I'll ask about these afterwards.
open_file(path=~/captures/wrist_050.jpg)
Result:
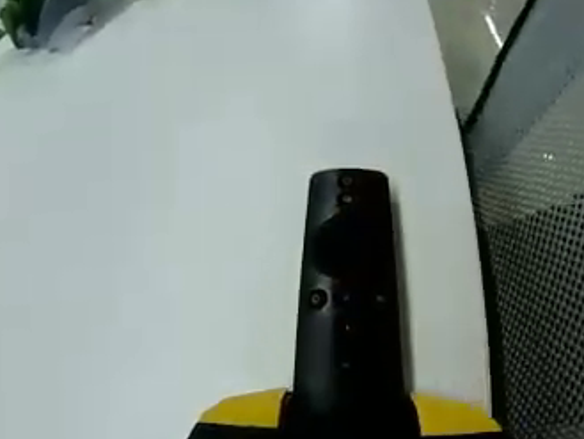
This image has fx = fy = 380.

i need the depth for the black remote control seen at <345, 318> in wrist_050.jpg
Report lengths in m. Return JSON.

{"estimate_m": 0.120}

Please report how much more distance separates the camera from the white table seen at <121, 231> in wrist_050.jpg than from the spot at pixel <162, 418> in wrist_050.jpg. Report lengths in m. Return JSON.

{"estimate_m": 0.063}

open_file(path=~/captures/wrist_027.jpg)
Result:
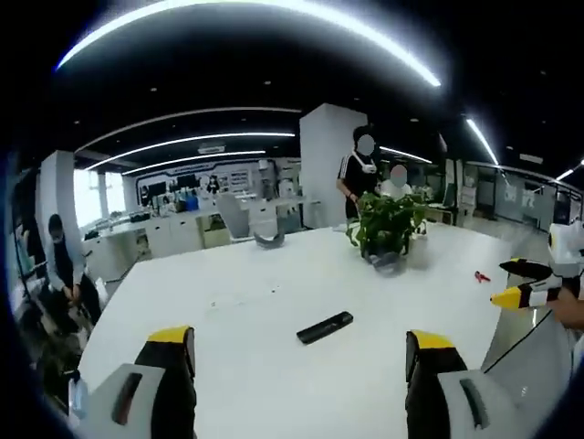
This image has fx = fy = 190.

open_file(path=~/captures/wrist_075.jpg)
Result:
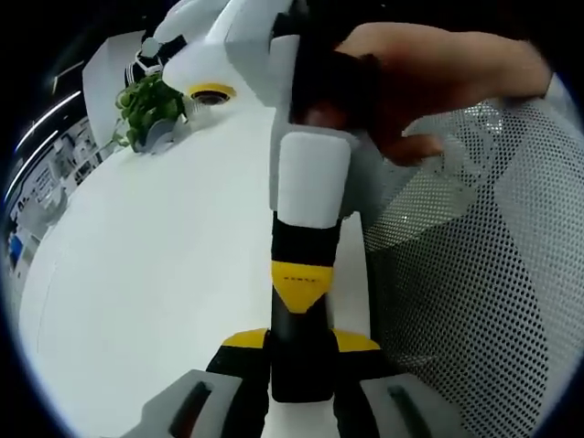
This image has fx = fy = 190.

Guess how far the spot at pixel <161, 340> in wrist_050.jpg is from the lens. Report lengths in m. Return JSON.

{"estimate_m": 0.152}

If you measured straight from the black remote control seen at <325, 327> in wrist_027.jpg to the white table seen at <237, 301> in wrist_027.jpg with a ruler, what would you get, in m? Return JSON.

{"estimate_m": 0.288}

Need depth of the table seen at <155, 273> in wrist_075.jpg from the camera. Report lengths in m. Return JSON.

{"estimate_m": 0.159}

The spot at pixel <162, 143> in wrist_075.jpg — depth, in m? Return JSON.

{"estimate_m": 0.429}

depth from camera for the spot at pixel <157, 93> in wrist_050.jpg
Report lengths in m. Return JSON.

{"estimate_m": 0.278}

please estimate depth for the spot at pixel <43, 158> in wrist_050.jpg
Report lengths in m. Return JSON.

{"estimate_m": 0.254}

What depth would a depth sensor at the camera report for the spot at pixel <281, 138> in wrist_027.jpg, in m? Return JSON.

{"estimate_m": 5.299}

